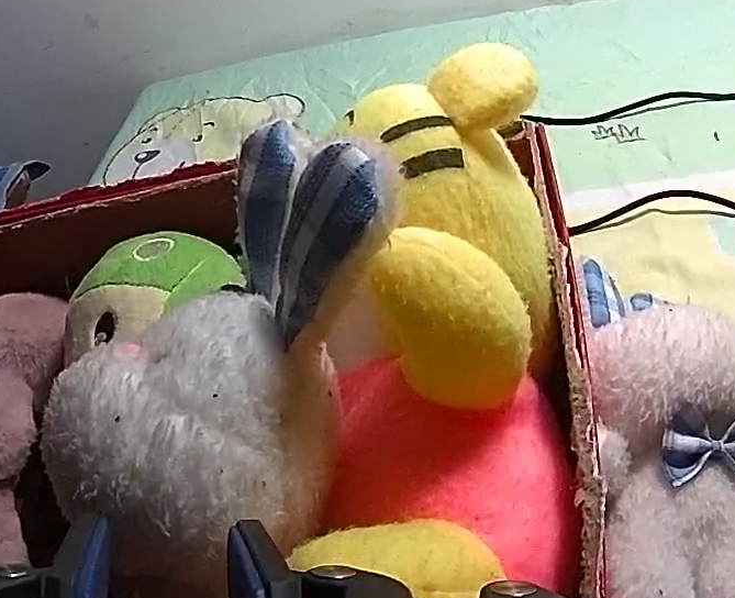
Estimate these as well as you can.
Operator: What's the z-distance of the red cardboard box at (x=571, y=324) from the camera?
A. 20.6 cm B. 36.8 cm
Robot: A.
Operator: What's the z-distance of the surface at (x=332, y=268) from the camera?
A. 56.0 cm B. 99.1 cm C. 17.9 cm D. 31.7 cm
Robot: C.
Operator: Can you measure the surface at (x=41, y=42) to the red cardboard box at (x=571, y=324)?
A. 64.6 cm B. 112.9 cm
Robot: A.
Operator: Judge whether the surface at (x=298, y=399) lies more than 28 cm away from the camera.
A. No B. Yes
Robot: A.
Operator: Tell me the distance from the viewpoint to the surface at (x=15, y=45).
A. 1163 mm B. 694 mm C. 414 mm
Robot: B.
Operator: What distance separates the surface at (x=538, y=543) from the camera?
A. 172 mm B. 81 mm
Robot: A.
